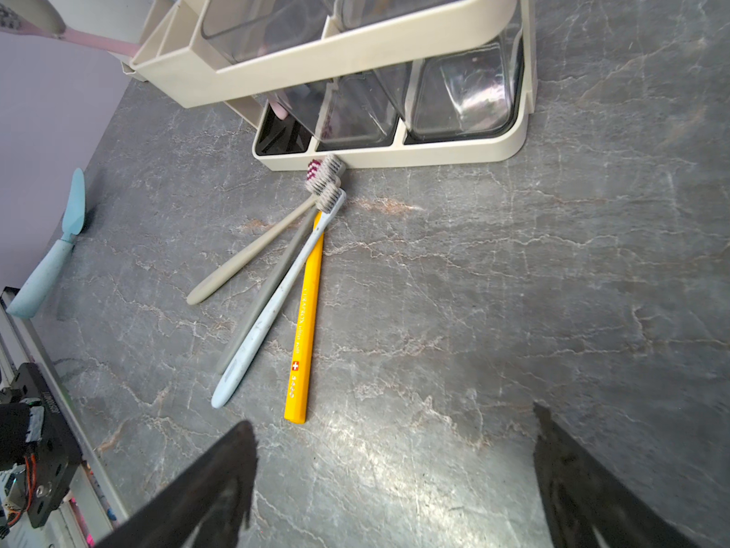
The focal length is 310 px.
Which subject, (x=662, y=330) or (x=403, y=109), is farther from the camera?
(x=403, y=109)

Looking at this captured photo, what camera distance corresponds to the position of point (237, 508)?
9.4 cm

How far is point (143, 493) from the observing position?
27.5 centimetres

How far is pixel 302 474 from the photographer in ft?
0.670

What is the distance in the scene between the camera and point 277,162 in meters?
0.271

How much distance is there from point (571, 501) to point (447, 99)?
0.175 metres

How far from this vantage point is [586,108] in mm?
166

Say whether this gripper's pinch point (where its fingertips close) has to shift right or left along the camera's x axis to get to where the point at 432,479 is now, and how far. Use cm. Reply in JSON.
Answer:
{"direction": "right", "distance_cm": 2.7}

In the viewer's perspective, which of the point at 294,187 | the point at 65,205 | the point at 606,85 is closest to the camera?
the point at 606,85

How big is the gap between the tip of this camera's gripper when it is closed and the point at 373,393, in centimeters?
9.8

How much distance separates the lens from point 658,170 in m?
0.142

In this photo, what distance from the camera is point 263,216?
0.936 ft

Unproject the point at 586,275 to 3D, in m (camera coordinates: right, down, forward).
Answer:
(0.114, 0.001, 0.148)

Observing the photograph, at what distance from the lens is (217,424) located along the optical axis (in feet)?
0.828

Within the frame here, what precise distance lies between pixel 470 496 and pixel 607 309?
11.1 cm

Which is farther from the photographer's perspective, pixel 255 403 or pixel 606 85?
pixel 255 403

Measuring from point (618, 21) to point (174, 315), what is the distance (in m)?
0.406

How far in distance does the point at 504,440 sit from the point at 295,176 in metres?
0.242

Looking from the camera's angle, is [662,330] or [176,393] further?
[176,393]

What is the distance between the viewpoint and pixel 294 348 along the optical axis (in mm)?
220

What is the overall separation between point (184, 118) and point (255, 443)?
1.409 ft

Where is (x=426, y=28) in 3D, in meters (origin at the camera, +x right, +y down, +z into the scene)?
(0.025, -0.090, 0.116)

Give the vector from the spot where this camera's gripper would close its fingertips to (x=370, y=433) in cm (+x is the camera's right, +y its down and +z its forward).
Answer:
(-0.5, 4.1, 9.1)

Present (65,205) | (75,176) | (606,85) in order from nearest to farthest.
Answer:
1. (606,85)
2. (75,176)
3. (65,205)

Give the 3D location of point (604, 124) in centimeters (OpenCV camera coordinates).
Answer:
(13.5, -7.9, 15.9)

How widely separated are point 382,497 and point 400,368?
0.065 m

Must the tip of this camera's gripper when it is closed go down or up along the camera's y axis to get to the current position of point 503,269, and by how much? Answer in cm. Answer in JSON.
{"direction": "up", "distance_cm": 5.1}
